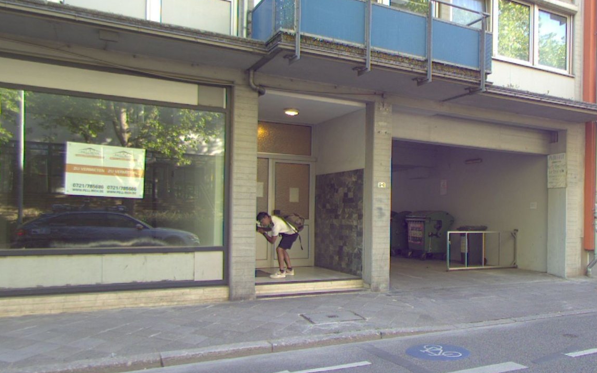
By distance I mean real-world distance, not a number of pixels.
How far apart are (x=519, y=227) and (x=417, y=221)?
3190 millimetres

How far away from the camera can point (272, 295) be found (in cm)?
844

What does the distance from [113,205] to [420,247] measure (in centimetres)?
1235

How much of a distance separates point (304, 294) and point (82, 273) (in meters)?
3.32

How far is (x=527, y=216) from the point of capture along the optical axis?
12.5 m

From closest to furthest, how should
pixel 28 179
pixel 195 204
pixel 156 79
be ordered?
1. pixel 156 79
2. pixel 195 204
3. pixel 28 179

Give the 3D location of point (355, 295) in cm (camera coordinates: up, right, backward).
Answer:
(-177, 97, -861)

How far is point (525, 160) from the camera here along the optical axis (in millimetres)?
12662

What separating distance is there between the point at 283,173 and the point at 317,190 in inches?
32.3

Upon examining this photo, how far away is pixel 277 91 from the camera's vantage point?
29.6 feet

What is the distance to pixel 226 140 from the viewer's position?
8.43 metres

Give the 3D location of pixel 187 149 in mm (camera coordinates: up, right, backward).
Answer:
(736, -2300, -11388)

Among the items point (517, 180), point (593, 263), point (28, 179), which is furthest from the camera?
point (28, 179)

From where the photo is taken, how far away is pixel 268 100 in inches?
385

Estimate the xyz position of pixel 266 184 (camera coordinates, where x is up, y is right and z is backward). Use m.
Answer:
(0.03, -0.65, -11.22)

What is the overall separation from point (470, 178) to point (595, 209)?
12.4 feet

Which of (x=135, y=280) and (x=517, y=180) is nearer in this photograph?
(x=135, y=280)

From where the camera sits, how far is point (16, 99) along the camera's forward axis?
856cm

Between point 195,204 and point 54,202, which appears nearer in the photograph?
point 195,204

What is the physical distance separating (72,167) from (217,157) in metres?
2.22

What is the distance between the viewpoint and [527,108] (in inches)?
416

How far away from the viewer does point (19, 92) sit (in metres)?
7.95

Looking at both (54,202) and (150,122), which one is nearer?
(150,122)
